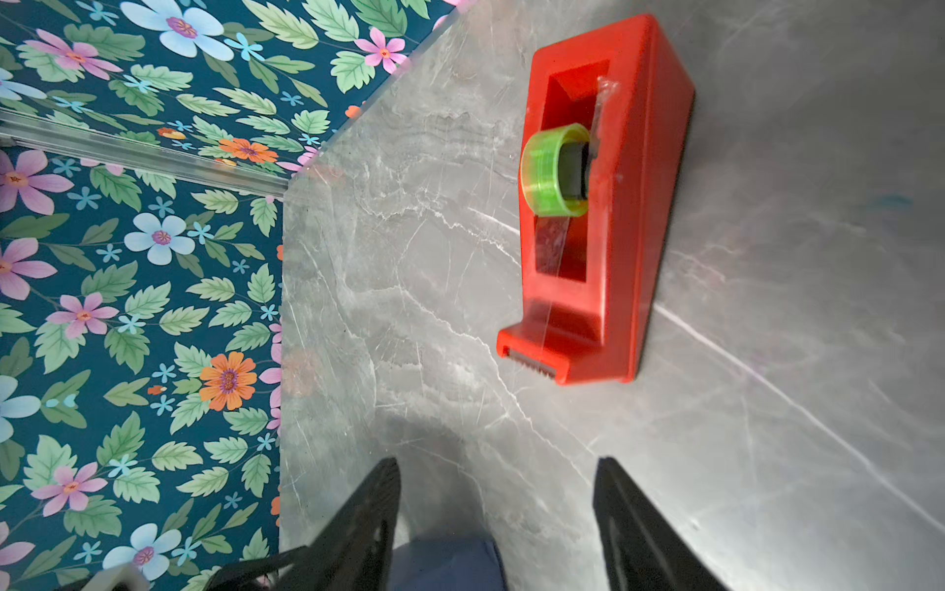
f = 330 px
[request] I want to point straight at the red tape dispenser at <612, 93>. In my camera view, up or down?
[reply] The answer is up.
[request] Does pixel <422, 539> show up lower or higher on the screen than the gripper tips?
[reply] Pixel <422, 539> is lower in the picture.
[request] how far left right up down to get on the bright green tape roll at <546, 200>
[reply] Roughly 25 mm right and 53 mm up.
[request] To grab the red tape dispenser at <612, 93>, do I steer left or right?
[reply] I'd say right.
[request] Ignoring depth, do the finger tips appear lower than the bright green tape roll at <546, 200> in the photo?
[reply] Yes.
